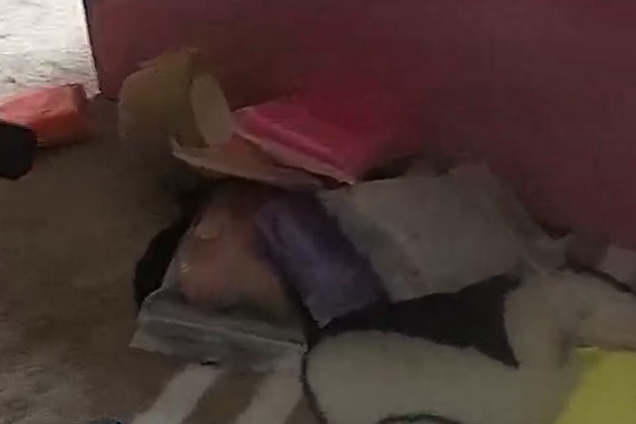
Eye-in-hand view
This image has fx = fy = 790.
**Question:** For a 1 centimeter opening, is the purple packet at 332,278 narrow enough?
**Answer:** No.

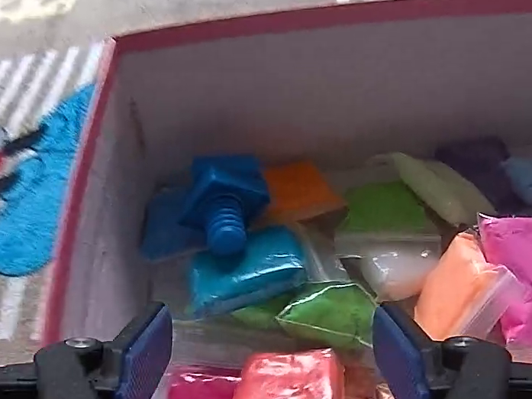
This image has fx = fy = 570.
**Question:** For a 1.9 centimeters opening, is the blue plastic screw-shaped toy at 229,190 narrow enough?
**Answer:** No.

